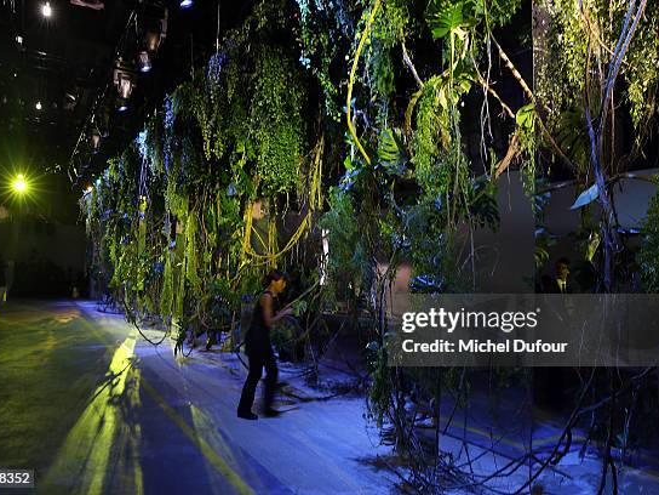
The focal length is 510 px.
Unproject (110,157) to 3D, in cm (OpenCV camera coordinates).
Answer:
(-494, -204, 1139)

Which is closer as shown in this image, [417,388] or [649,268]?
[649,268]

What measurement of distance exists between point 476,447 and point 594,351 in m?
1.71

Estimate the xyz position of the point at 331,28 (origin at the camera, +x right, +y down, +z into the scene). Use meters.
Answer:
(0.02, -1.99, 4.64)

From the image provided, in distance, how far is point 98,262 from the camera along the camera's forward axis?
15.3 m

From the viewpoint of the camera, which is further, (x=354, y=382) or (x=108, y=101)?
(x=108, y=101)

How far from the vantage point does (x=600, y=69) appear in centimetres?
309

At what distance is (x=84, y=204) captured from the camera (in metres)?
16.3

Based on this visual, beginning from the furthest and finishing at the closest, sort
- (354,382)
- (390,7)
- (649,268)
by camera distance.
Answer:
(354,382) → (390,7) → (649,268)

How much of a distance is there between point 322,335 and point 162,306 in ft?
10.6

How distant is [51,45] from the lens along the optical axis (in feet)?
30.4

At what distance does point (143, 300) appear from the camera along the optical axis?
10.7 metres

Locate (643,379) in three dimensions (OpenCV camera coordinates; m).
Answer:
(1.91, 0.80, 3.12)

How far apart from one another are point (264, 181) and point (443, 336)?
428 cm

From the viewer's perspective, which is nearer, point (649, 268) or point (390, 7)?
point (649, 268)

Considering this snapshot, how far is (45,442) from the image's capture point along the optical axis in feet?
14.9

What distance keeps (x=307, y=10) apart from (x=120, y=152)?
25.5ft

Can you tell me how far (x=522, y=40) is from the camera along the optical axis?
4726mm

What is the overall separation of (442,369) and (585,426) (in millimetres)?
2598

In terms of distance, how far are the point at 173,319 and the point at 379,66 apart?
23.7 ft

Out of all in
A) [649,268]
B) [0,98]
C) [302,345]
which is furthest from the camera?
[0,98]

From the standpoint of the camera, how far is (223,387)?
22.1 ft

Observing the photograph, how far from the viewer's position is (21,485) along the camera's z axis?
3.68m
